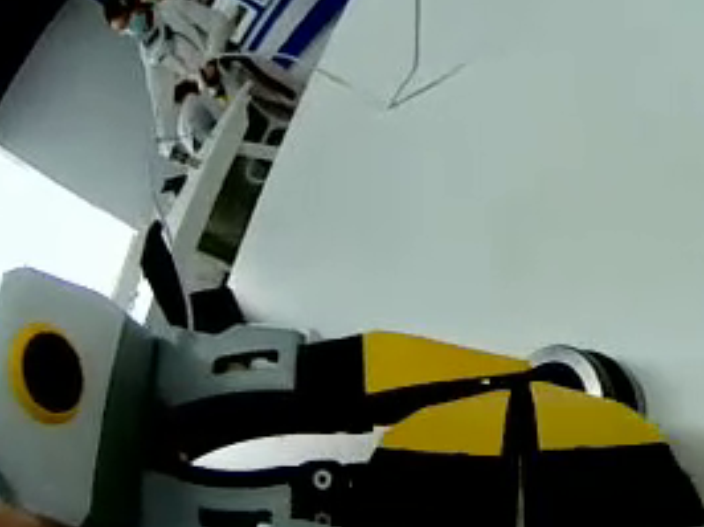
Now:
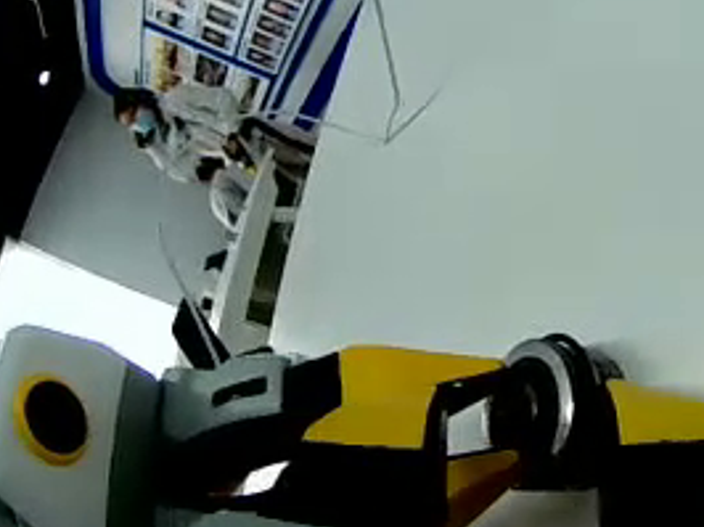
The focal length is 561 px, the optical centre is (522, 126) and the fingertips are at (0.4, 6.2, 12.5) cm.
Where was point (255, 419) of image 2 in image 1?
[261, 393]
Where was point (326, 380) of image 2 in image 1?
[346, 362]
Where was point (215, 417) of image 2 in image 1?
[216, 385]
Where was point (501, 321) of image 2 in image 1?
[499, 314]
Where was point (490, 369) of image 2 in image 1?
[518, 369]
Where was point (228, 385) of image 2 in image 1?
[232, 353]
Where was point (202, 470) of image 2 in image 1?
[192, 436]
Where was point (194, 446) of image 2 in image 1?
[188, 412]
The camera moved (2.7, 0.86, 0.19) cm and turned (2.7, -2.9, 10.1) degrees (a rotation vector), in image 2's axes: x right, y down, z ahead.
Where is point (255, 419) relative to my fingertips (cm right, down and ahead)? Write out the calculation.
In image 1: (261, 393)
Lens distortion: too large to triangulate
Depth ≈ 13.9 cm
Right of the camera ≈ -8.1 cm
Down from the camera ≈ 8.9 cm
From the fingertips = (right, down, depth) − fingertips = (-8.1, 8.9, 13.9) − (0.4, 6.2, 12.5) = (-8.5, 2.7, 1.4) cm
Between the fingers? no
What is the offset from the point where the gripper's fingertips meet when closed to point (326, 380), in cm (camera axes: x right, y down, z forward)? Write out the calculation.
In image 1: (346, 362)
Lens distortion: too large to triangulate
Depth ≈ 14.5 cm
Right of the camera ≈ -5.7 cm
Down from the camera ≈ 7.4 cm
From the fingertips = (right, down, depth) − fingertips = (-5.7, 7.4, 14.5) − (0.4, 6.2, 12.5) = (-6.1, 1.2, 2.0) cm
Between the fingers? no
